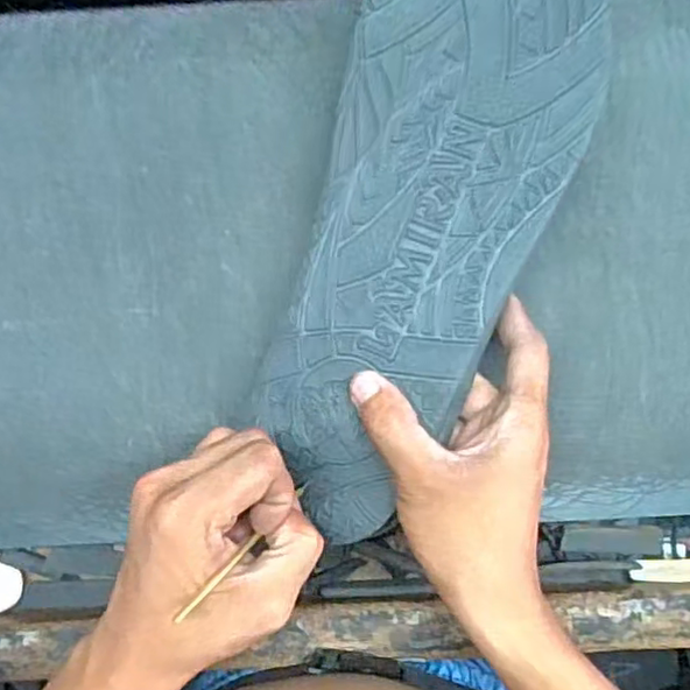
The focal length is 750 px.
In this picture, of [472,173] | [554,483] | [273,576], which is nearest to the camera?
[273,576]

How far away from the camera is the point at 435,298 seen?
35.3 centimetres

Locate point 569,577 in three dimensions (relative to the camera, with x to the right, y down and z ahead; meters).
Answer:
(0.140, 0.147, 0.452)

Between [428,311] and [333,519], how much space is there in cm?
10.9

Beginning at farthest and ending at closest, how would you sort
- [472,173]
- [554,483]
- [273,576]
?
1. [554,483]
2. [472,173]
3. [273,576]

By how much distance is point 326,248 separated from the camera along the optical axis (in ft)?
1.19

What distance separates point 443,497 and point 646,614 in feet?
0.63

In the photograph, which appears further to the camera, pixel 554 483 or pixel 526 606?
pixel 554 483

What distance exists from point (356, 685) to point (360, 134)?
0.27 metres

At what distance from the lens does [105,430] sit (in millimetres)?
407

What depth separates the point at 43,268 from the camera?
1.360ft

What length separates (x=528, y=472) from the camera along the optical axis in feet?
1.10

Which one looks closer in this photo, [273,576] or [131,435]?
[273,576]

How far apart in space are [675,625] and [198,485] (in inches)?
12.01

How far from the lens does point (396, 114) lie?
35.9cm

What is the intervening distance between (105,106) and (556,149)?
232mm

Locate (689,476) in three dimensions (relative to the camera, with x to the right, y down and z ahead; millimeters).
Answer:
(187, 74, 406)

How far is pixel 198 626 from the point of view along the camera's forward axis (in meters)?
0.30

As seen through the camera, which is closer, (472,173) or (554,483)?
(472,173)

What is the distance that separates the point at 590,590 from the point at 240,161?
314 mm

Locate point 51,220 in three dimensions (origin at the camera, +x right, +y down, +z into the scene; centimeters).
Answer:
(-15.7, -6.2, 41.5)

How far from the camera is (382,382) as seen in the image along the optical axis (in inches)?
13.68

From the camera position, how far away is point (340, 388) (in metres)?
0.36
